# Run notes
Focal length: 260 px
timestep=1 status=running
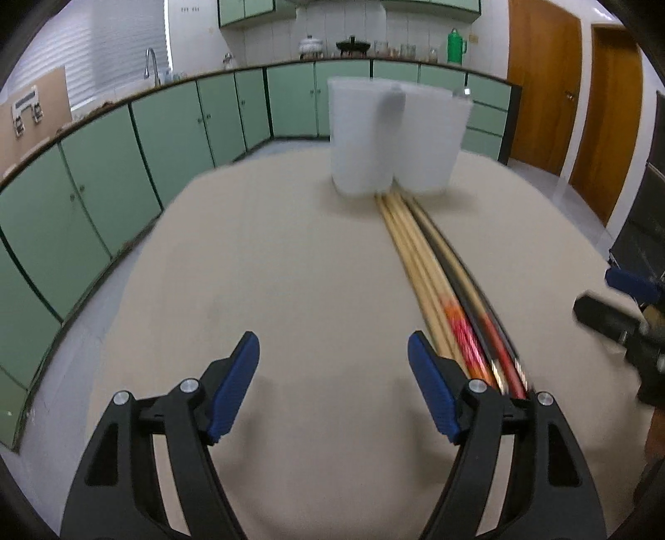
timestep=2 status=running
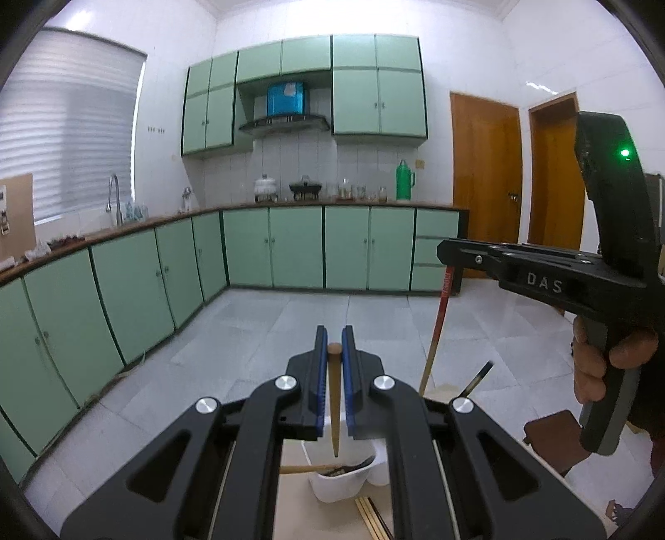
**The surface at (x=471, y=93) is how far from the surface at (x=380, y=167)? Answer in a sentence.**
A straight line from the surface at (x=380, y=167) to the surface at (x=471, y=93) would be 136.8 cm long.

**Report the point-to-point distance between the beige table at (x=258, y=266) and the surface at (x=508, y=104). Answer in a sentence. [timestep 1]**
Taking depth into account, the beige table at (x=258, y=266) and the surface at (x=508, y=104) are 219.4 cm apart.

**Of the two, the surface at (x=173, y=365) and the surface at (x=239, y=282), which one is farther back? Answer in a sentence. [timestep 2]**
Of the surface at (x=173, y=365) and the surface at (x=239, y=282), the one sitting further away is the surface at (x=239, y=282).

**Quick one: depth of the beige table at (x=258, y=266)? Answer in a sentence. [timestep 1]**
From the look of it, the beige table at (x=258, y=266) is 19.1 cm from the camera.

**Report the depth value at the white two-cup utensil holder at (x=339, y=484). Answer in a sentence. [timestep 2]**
The camera sees the white two-cup utensil holder at (x=339, y=484) at a depth of 19.1 cm.

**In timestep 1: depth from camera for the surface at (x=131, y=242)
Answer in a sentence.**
The surface at (x=131, y=242) lies at roughly 102.9 cm from the camera.

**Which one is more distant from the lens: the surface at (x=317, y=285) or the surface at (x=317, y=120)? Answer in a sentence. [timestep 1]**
Of the surface at (x=317, y=285) and the surface at (x=317, y=120), the more remote from the camera is the surface at (x=317, y=120).

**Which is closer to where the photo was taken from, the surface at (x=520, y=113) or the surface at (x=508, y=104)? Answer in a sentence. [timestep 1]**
Comparing how far the surface at (x=520, y=113) and the surface at (x=508, y=104) are from the camera, the nearer is the surface at (x=508, y=104).

